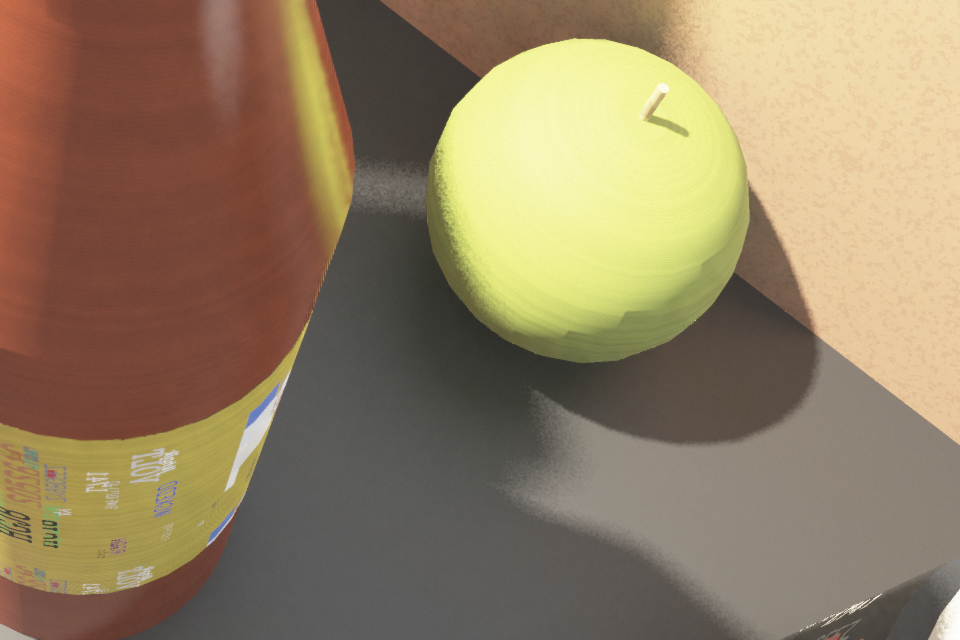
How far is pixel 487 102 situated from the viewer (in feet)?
0.900

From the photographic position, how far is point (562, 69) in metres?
0.272

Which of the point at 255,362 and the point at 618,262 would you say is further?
the point at 618,262

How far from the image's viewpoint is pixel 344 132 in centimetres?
15.0

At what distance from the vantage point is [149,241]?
0.126 metres

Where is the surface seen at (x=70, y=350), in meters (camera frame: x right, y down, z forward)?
(-0.044, 0.003, 0.134)

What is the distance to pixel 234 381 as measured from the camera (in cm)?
15.6

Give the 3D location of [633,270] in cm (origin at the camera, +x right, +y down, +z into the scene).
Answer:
(3.2, -1.0, 26.3)

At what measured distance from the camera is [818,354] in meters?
0.340

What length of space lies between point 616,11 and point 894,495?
0.471 feet

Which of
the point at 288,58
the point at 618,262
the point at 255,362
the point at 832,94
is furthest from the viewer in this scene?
the point at 832,94

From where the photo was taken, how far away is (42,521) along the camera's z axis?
184mm

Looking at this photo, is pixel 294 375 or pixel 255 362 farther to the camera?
pixel 294 375

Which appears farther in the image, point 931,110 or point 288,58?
point 931,110

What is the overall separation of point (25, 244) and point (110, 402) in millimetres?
28

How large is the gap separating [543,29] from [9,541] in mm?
190

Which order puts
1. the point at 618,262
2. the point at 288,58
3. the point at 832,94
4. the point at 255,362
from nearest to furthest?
the point at 288,58 < the point at 255,362 < the point at 618,262 < the point at 832,94

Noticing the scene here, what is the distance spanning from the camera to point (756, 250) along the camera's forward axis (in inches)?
13.13

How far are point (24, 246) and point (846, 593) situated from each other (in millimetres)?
241

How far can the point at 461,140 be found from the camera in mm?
275

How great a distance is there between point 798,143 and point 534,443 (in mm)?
96

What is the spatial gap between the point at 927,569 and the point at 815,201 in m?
0.098

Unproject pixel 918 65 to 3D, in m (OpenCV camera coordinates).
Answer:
(0.093, -0.054, 0.267)
